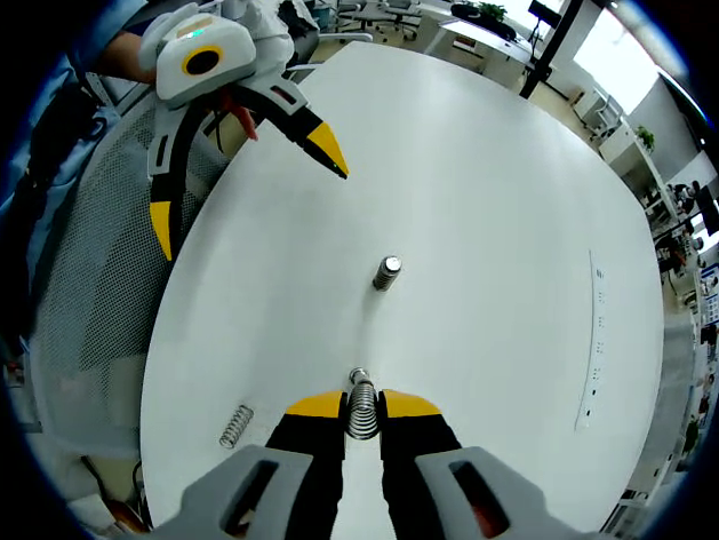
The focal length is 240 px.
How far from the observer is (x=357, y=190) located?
0.843 feet

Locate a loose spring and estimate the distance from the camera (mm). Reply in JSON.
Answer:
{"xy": [236, 426], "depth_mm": 166}

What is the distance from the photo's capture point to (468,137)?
1.008 feet

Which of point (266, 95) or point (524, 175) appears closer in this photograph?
point (266, 95)

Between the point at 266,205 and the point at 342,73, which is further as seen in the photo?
the point at 342,73

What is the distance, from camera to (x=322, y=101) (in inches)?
12.14

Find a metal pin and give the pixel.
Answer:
(357,375)

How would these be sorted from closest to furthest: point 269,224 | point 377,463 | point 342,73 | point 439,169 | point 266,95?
point 266,95 < point 377,463 < point 269,224 < point 439,169 < point 342,73

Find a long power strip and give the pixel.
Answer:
(596,339)

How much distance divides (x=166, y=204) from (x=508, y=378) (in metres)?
0.353

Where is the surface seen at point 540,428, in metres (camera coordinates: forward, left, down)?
(0.184, -0.222, 0.193)

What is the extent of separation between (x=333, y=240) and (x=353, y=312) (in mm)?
74

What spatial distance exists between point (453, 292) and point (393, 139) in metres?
0.213

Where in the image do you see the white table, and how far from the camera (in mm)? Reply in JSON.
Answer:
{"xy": [498, 224], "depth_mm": 260}

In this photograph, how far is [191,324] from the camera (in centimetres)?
19.9

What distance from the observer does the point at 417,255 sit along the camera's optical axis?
23.8 centimetres

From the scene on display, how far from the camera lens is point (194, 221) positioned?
243 millimetres

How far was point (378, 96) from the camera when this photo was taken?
322mm

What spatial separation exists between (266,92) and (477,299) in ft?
0.898

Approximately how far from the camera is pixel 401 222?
24.8 cm

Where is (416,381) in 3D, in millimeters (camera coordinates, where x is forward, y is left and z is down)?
(201, -52, 102)
